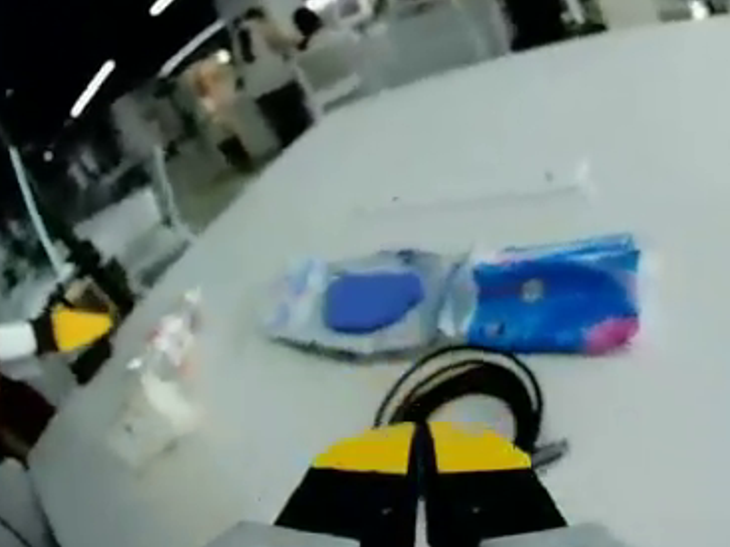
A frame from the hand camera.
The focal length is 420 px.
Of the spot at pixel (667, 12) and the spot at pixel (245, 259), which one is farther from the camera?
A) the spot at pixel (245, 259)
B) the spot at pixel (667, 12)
B) the spot at pixel (667, 12)
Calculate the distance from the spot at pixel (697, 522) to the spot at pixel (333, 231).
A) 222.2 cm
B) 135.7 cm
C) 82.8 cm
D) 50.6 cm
D) 50.6 cm
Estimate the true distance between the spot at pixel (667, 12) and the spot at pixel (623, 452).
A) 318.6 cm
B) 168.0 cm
A) 318.6 cm
